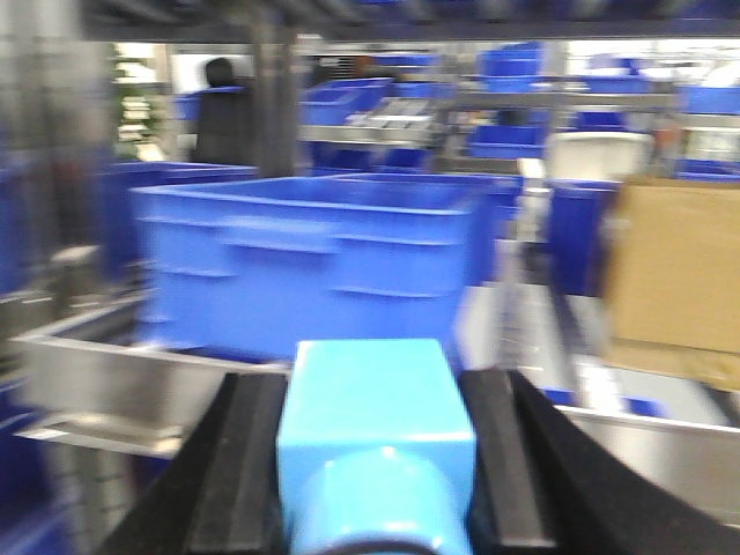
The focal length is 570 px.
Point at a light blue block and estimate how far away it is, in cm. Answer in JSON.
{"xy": [376, 428], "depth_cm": 9.1}
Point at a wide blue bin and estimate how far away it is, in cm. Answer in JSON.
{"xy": [301, 265], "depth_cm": 53.8}
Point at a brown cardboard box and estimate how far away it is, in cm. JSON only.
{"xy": [675, 278], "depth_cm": 54.9}
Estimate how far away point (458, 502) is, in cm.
9.0
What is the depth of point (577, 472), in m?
0.080
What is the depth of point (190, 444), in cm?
9.1
